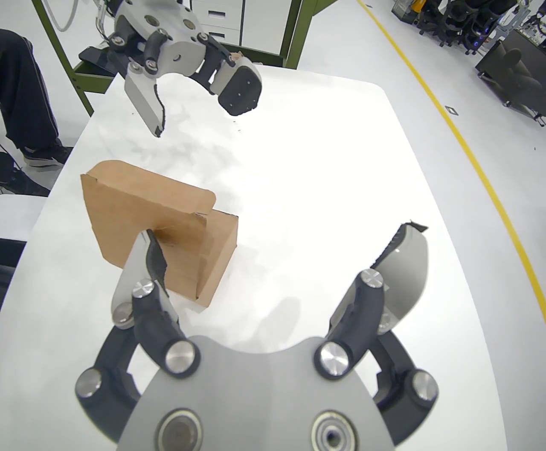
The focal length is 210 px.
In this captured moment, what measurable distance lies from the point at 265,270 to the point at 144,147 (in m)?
0.26

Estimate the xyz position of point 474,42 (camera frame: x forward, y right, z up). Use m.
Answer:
(2.819, 3.349, 2.799)

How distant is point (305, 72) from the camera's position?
1.526 feet

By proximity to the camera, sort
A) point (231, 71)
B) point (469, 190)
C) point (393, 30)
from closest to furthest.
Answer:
point (231, 71) → point (469, 190) → point (393, 30)

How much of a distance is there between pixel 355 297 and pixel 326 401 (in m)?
0.04

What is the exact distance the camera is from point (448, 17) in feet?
8.60

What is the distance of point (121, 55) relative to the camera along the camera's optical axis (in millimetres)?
152

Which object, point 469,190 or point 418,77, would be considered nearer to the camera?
point 469,190

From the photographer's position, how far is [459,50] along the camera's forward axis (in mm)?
2852

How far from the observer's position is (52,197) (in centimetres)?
26.2

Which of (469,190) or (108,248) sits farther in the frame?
(469,190)

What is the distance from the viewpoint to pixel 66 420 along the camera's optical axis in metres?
0.17

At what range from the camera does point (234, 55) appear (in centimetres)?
20.8

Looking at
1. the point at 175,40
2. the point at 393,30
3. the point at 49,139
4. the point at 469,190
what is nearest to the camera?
the point at 175,40

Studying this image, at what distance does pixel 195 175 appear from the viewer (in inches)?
12.00

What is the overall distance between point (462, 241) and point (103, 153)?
164.6 centimetres

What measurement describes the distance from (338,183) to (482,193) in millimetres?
1793

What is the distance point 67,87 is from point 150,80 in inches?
66.40

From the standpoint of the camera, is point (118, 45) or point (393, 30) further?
point (393, 30)

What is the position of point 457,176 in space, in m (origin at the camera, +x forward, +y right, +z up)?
(1.403, 1.397, 0.305)

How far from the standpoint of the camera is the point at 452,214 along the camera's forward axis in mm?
1218

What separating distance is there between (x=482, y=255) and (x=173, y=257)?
1670mm

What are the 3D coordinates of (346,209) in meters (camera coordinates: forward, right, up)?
(0.313, 0.125, 0.014)
